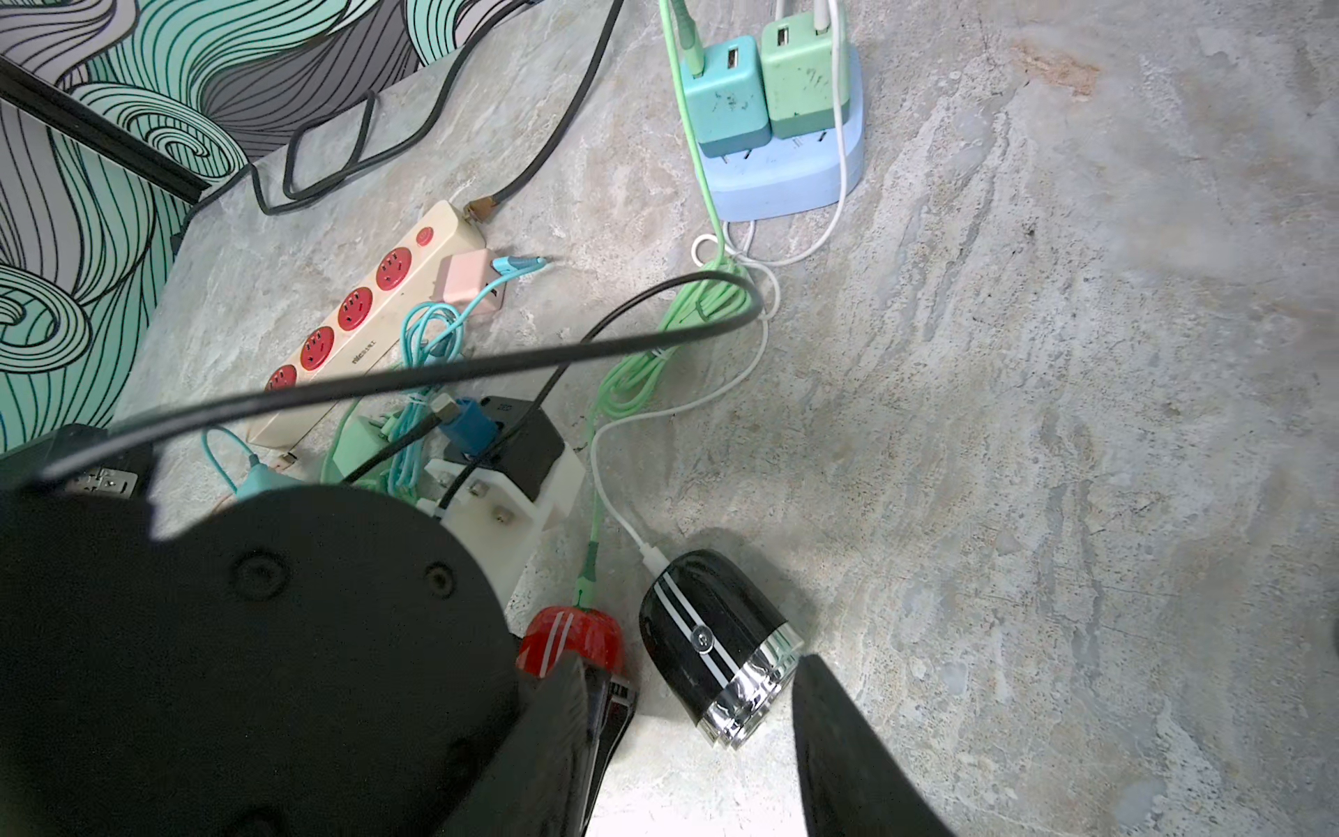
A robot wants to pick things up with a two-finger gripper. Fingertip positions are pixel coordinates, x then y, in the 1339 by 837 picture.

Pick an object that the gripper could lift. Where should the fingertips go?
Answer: [[666, 700], [778, 571]]

